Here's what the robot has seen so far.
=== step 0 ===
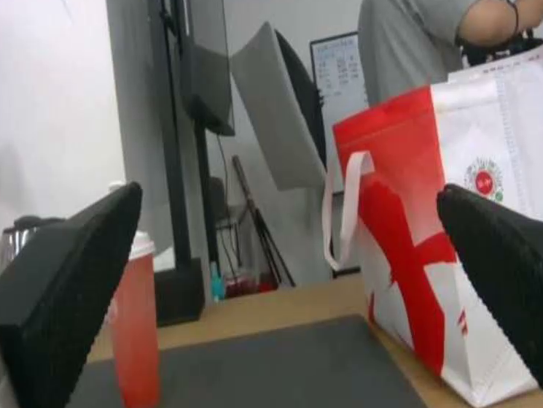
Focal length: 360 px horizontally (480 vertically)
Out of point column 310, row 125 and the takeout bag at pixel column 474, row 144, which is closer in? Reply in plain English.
The takeout bag at pixel column 474, row 144 sits closer.

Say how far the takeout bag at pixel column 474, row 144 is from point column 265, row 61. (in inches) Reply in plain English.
Roughly 58.9 inches.

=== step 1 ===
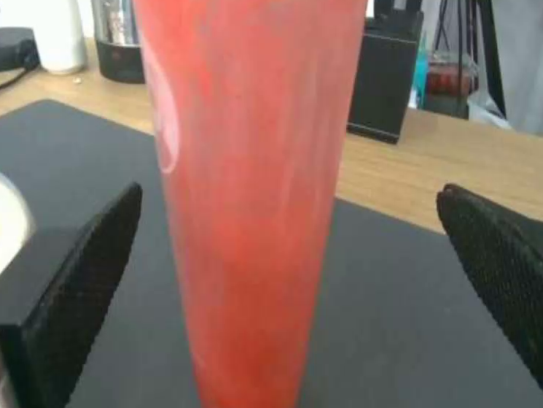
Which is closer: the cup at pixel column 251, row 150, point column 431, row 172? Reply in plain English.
The cup at pixel column 251, row 150.

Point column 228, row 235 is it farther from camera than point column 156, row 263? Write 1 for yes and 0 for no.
0

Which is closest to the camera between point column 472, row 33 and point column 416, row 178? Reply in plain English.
Point column 416, row 178 is nearer the lens.

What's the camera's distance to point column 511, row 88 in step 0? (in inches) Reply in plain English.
Roughly 17.0 inches from the viewpoint.

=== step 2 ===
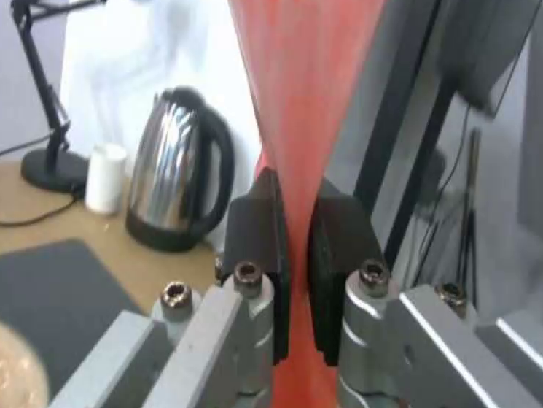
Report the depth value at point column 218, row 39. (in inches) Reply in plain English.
About 28.9 inches from the camera.

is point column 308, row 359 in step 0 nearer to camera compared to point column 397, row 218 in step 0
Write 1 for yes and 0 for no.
0

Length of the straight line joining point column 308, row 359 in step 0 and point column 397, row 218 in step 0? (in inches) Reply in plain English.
Around 9.4 inches.

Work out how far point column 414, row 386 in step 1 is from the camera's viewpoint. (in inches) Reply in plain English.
I'd say 7.7 inches.

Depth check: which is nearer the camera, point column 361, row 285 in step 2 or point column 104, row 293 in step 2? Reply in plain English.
I'd say point column 361, row 285 in step 2.

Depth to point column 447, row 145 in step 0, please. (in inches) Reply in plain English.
Point column 447, row 145 in step 0 sits about 16.6 inches away.

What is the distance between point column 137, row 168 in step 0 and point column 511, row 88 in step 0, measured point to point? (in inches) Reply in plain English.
Roughly 34.3 inches in a straight line.

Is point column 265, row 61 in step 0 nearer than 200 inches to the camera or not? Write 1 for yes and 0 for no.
1

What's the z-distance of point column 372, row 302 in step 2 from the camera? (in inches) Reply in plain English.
The camera is 3.4 inches from point column 372, row 302 in step 2.

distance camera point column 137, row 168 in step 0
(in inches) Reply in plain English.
38.8 inches from the camera.

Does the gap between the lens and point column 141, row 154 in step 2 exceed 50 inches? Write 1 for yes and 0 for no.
0

